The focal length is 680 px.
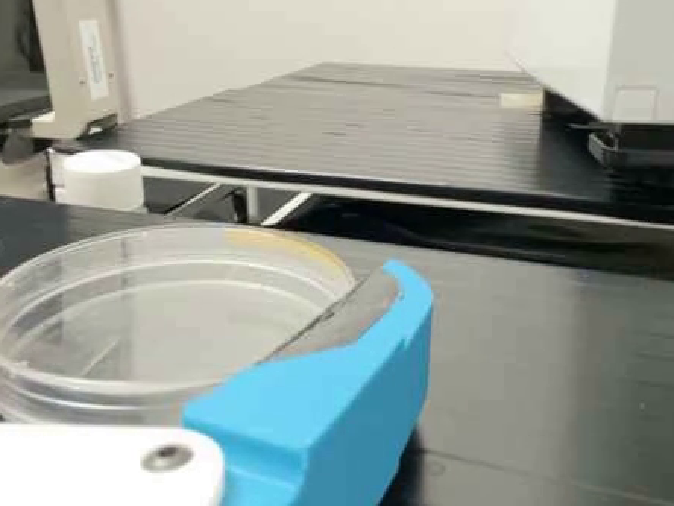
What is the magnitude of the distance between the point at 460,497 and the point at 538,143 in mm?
396

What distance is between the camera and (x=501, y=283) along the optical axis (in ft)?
0.79

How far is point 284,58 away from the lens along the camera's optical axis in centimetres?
125.6

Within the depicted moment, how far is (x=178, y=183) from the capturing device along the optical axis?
450mm

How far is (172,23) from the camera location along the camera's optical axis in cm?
131.9

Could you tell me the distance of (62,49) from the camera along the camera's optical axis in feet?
1.47

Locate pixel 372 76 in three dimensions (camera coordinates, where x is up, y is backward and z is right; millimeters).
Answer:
(220, -842, 44)

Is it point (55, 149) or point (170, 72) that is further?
point (170, 72)

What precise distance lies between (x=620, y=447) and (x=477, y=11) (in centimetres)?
106.0

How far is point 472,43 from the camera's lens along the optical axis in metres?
1.13

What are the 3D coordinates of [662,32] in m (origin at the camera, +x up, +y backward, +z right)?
(0.105, -0.314, 0.155)

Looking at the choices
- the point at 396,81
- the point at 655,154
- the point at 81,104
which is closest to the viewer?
the point at 655,154

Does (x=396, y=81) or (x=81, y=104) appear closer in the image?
(x=81, y=104)

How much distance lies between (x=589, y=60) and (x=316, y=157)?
0.18 m

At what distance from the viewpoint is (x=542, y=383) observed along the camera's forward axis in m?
0.18

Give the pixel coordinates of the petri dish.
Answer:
(154,316)

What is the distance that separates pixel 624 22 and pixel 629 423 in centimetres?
22.3

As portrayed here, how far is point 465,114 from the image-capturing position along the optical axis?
1.982ft
